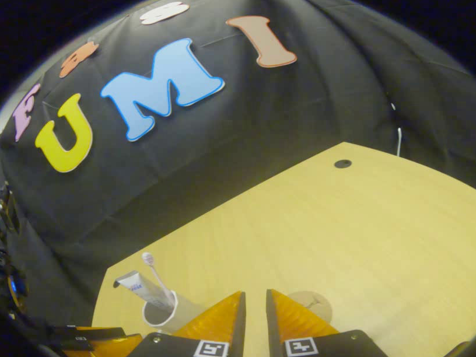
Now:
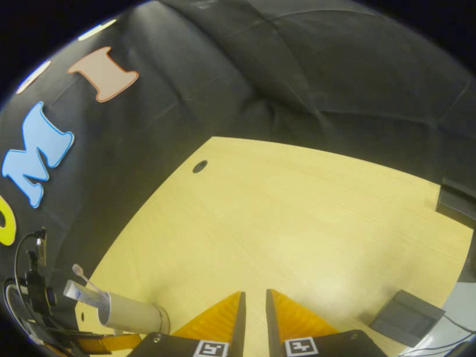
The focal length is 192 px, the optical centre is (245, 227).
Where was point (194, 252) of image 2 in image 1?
[363, 235]
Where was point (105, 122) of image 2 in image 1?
[259, 86]
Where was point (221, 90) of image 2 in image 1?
[365, 103]
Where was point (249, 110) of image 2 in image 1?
[383, 130]
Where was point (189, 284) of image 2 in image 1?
[360, 265]
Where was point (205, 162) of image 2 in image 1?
[347, 161]
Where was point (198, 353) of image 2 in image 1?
on the gripper
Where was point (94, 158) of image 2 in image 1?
[233, 115]
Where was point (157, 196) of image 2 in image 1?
[284, 178]
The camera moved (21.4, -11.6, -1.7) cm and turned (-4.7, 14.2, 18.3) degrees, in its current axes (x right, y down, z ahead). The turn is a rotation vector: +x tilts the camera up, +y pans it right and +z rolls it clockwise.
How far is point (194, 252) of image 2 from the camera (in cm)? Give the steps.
Match in image 1: (363, 235)
Lens distortion: too large to triangulate
Depth by eye ≈ 34.5 cm
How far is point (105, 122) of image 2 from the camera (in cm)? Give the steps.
Match in image 1: (259, 86)
Lens distortion: too large to triangulate
Depth by eye ≈ 38.1 cm
